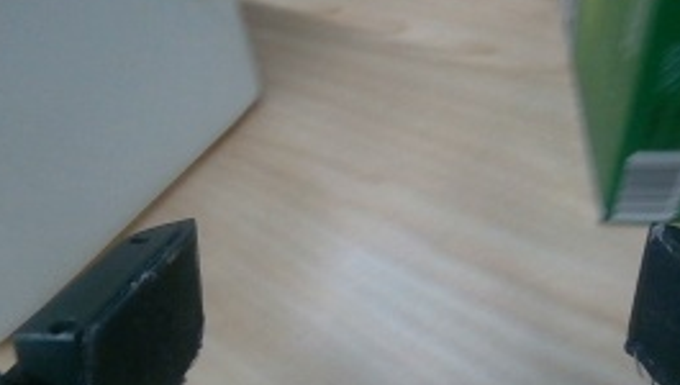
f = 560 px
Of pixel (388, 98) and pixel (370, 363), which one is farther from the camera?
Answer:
pixel (388, 98)
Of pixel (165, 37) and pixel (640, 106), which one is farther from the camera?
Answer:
pixel (165, 37)
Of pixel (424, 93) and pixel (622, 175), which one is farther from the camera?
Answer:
pixel (424, 93)
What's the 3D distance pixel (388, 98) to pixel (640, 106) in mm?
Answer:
118 millimetres
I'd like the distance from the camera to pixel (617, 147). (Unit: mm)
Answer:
164 millimetres
